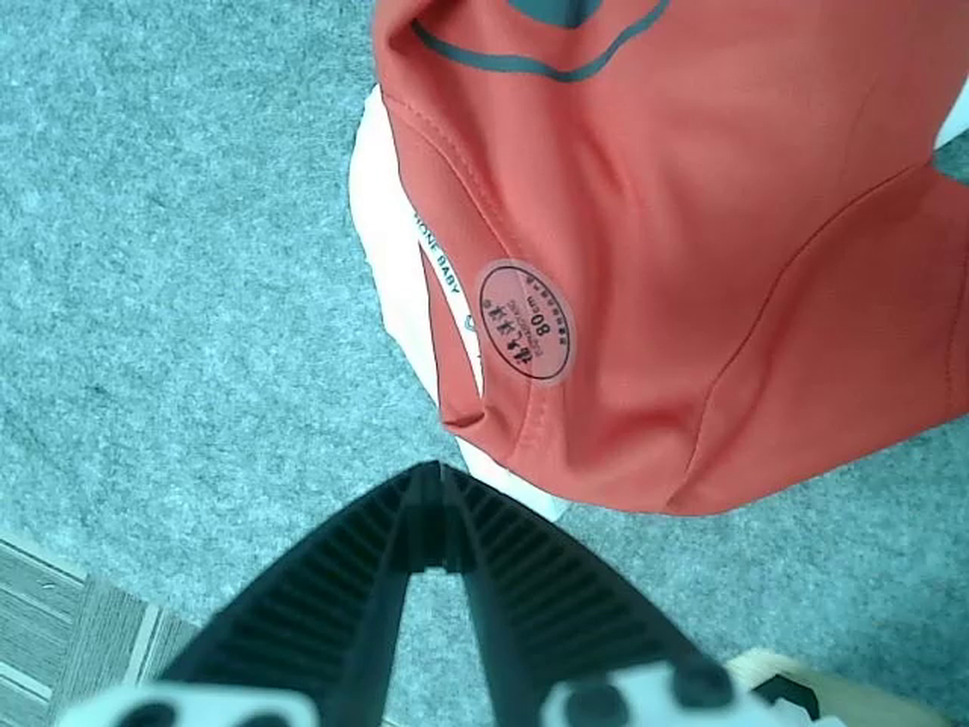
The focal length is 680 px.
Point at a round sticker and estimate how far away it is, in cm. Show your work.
Pixel: (526, 321)
Edges: (483, 279), (567, 364)
Apparent size = √((567 − 483)² + (364 − 279)²) = 120 px
Physical size ≈ 3.3 cm
Depth = focal length × physical size ÷ apparent size = 680 × 3.3 ÷ 120 = 18.7 cm
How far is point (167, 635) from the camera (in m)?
1.068
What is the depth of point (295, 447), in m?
0.267
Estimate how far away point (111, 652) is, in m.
1.087
